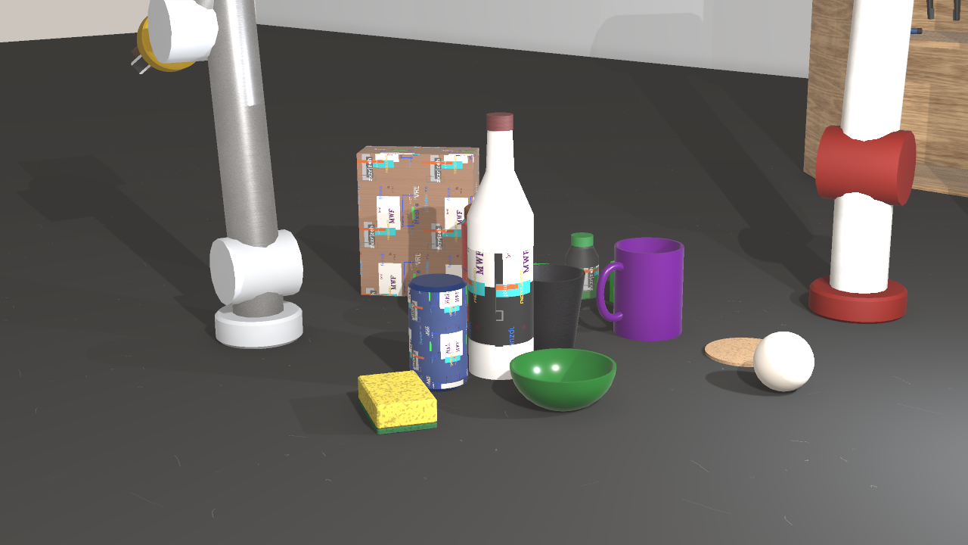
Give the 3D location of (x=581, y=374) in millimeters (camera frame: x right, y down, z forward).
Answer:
(109, 114, 1532)

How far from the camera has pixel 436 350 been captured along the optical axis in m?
1.520

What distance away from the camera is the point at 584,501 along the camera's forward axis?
4.100ft

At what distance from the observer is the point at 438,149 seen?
1895mm

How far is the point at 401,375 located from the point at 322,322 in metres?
0.333

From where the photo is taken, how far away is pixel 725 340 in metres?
1.698

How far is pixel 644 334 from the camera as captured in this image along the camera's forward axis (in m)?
1.708

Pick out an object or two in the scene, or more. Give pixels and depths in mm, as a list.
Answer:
- sponge (397,402): 1412 mm
- ball (783,361): 1492 mm

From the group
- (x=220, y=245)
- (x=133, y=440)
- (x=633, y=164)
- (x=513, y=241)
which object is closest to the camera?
(x=133, y=440)

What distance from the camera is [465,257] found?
1.764 meters

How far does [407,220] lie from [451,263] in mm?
85

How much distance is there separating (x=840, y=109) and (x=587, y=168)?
0.545m

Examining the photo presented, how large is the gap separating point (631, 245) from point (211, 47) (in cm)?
58.0

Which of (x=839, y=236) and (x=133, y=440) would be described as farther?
(x=839, y=236)

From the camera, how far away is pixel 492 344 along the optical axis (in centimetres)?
156.4

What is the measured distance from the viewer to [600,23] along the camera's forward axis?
4.915m

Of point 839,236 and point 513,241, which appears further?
point 839,236

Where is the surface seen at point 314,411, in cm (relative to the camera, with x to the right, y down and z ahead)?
(-18.4, 15.0, 148.0)
